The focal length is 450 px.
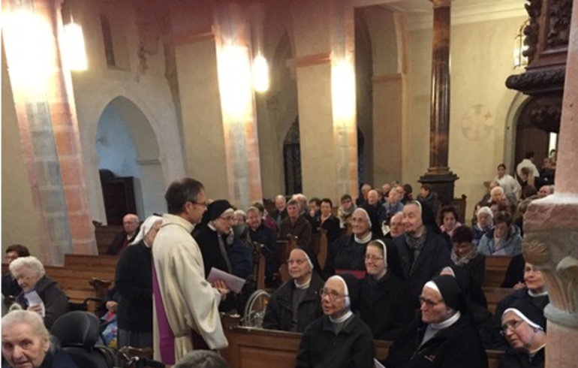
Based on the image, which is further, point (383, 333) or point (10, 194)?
point (10, 194)

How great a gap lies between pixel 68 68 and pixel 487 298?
655 cm

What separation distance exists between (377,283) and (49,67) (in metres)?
5.89

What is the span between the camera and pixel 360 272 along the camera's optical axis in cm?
412

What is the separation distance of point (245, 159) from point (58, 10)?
15.8 ft

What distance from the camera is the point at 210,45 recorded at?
10.1 meters

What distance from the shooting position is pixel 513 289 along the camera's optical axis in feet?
12.3

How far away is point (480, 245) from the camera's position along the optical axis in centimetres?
540

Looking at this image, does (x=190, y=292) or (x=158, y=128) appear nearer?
(x=190, y=292)

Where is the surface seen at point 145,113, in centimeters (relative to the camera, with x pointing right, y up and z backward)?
(-408, 201, -1271)

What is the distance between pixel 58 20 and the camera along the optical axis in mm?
6664

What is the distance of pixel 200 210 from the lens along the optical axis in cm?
288

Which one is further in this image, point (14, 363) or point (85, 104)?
point (85, 104)

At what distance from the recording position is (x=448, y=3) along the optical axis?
902cm

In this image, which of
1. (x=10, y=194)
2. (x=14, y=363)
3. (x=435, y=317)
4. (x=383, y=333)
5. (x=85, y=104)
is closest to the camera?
(x=14, y=363)

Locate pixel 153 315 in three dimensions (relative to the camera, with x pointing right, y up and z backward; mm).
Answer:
(-959, -927, -3172)

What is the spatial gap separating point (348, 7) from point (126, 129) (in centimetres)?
747

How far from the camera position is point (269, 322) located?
3691mm

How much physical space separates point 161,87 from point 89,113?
7.61 feet

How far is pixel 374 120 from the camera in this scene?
14406mm

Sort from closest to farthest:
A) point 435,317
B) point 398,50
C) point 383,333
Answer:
point 435,317 → point 383,333 → point 398,50

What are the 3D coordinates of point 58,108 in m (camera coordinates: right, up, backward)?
(-3.51, 1.15, -6.83)

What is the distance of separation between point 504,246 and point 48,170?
253 inches
